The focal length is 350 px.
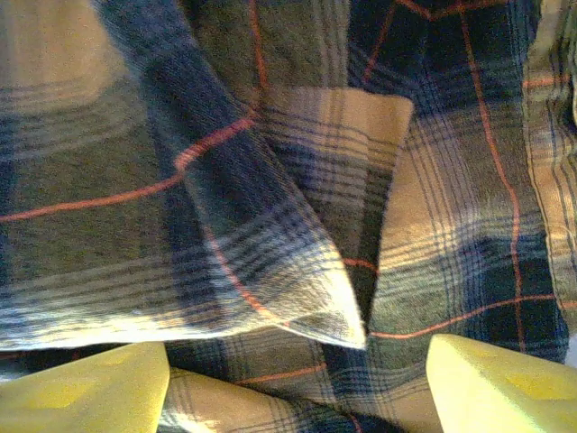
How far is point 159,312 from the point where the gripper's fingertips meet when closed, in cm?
4.5

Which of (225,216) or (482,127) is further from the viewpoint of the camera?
(482,127)

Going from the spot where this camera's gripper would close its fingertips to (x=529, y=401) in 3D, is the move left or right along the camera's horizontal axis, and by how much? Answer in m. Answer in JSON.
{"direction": "right", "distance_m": 0.039}

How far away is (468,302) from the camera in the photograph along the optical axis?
162mm

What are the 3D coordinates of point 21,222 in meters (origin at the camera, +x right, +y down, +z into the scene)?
(-0.085, 0.002, 0.109)

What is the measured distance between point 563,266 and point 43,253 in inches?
7.74

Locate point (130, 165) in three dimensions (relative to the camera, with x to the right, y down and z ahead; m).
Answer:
(-0.052, -0.017, 0.113)

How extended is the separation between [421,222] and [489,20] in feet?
0.25

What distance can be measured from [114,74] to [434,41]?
0.385 ft

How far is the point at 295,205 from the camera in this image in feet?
0.34

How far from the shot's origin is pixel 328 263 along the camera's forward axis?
0.11m

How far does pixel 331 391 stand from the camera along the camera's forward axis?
7.72 inches

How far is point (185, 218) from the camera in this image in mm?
109

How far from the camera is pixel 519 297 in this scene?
0.16m

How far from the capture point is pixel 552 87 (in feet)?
0.42

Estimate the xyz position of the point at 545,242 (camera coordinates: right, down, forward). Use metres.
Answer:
(0.107, 0.011, 0.146)

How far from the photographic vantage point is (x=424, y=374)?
18.5 centimetres

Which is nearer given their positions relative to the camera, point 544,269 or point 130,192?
point 130,192

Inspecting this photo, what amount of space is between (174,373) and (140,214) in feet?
0.38

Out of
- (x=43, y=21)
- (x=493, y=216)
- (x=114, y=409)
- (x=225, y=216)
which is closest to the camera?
(x=114, y=409)

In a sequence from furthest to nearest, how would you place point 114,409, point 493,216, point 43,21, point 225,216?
point 493,216 → point 43,21 → point 225,216 → point 114,409

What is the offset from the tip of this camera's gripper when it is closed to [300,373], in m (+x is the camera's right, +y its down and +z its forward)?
(0.004, 0.050, 0.102)

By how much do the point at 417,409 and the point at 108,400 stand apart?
17.8 cm

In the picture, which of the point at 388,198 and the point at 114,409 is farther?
the point at 388,198

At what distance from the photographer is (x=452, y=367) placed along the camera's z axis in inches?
3.15

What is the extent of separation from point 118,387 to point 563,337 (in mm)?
181

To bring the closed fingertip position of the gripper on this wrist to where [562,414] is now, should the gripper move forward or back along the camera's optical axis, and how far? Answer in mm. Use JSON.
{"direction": "back", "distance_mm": 36}
